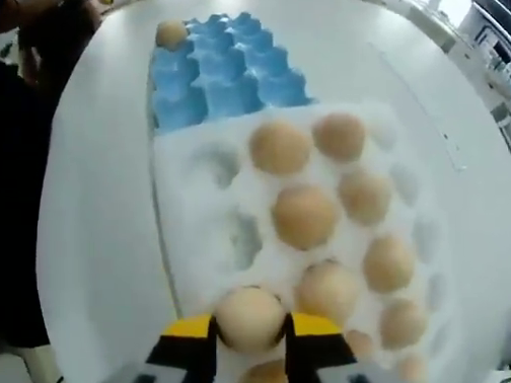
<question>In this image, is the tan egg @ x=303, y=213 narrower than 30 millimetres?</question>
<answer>nope</answer>
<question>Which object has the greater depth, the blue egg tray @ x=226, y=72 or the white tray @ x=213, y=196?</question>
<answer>the blue egg tray</answer>
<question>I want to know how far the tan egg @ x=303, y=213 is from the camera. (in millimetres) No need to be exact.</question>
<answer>123 millimetres</answer>
